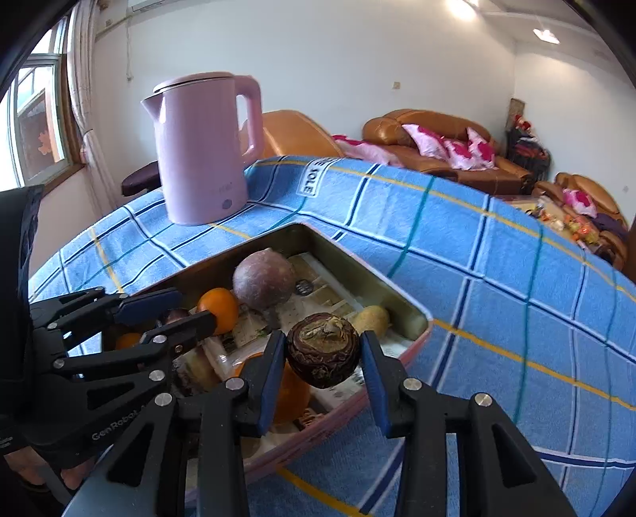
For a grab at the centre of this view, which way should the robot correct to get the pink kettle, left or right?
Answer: left
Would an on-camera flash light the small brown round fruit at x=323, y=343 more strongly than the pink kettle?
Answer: yes
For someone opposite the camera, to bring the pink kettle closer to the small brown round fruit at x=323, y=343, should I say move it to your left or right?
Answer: left
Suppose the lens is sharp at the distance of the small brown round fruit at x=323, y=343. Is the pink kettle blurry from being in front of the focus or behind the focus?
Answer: behind the focus
